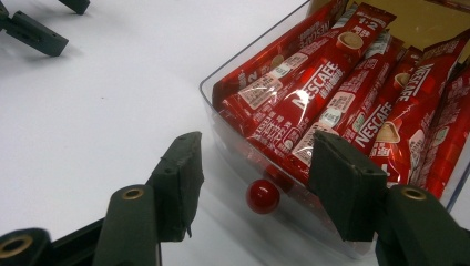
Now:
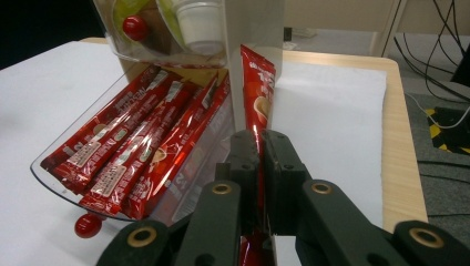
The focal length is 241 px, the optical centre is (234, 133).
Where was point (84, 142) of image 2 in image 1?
[260, 74]
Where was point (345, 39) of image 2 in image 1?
hidden
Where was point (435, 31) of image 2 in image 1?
out of view
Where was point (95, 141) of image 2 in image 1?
[276, 78]
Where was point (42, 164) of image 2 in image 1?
[214, 87]
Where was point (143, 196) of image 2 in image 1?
hidden
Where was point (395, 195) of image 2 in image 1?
out of view
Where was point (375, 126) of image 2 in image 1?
out of view
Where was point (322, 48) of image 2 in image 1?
hidden
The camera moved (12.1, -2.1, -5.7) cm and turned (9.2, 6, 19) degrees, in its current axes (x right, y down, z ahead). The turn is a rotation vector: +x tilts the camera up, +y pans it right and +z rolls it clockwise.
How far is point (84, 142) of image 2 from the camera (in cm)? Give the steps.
In image 1: (260, 74)
Lens distortion: small
Without the rotation = (260, 74) rotated by (-9.2, -6, -19) degrees = (221, 112)
Shift in x = 221 − 84 = 137 px
Pixels from centre = 221 − 234 = -13 px
Depth = (focal length × move right − pixels from centre × move ahead) / shift = (241 × 12.1 − (-13) × (-5.7)) / 137 = (2916.1 − 74.1) / 137 = 2842 / 137 = 20.7 cm
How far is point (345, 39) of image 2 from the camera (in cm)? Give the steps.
In image 1: hidden, so can't triangulate
Estimated depth ≈ 194.8 cm
